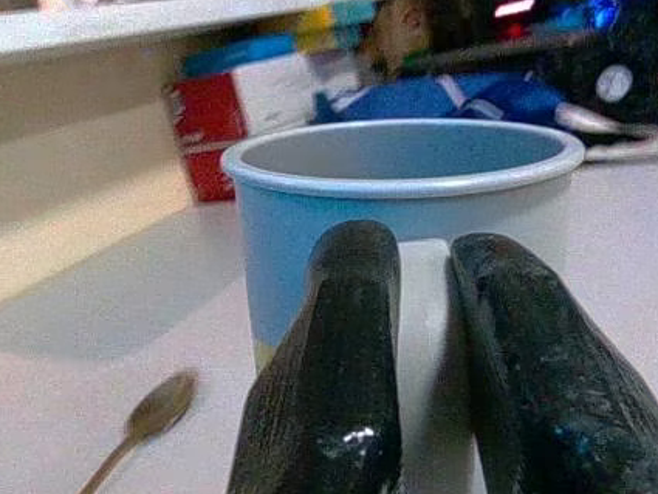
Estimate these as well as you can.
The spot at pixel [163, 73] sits 931 mm from the camera.
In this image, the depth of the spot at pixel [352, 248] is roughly 85 mm.
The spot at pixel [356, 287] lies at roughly 73 mm from the camera.
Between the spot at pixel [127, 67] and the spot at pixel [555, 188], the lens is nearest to the spot at pixel [555, 188].
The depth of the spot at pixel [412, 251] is 105 mm.
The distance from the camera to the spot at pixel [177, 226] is 873 mm.
